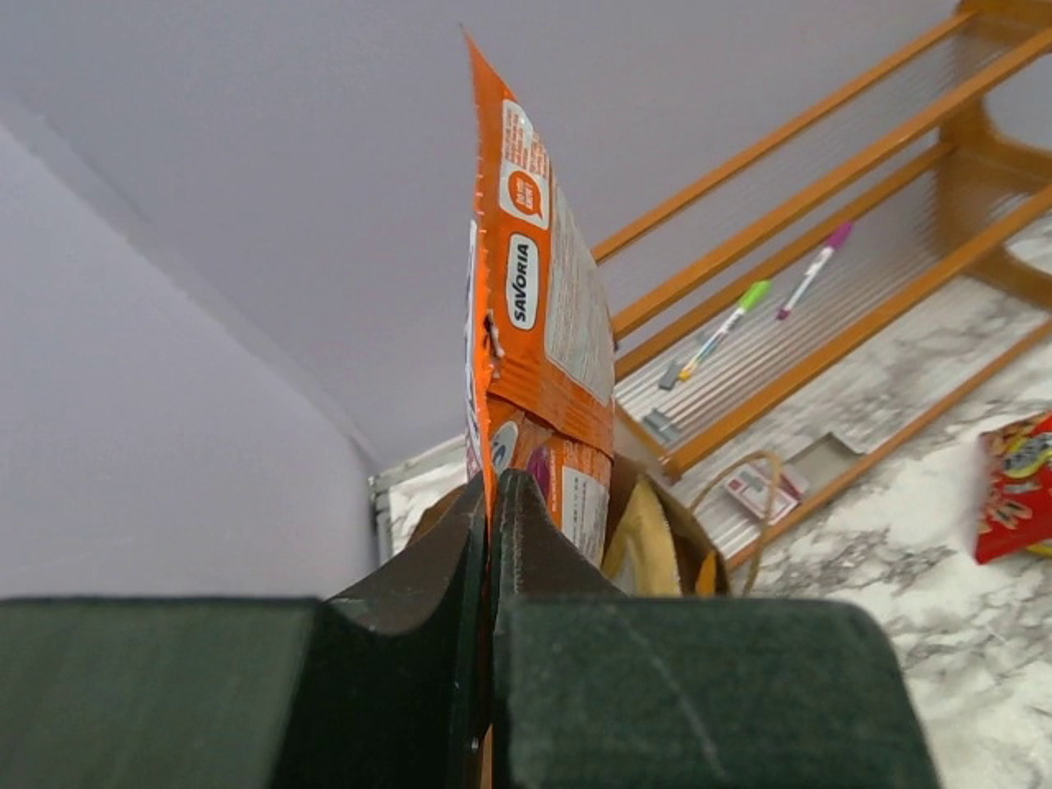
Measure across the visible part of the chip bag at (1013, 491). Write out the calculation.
Actual size ≈ 11.1 cm
Edges: (1013, 423), (1013, 551)
Size in the image = 551 - 423 = 128 px
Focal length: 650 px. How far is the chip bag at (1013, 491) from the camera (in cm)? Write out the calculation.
Distance = focal length * actual size / size in the image = 650 * 11.1 / 128 = 56.4 cm
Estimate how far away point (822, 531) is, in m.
0.627
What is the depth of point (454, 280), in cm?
70.9
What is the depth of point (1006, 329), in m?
0.698
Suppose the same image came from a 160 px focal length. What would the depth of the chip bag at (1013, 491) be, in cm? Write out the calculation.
Distance = focal length * actual size / size in the image = 160 * 11.1 / 128 = 13.9 cm
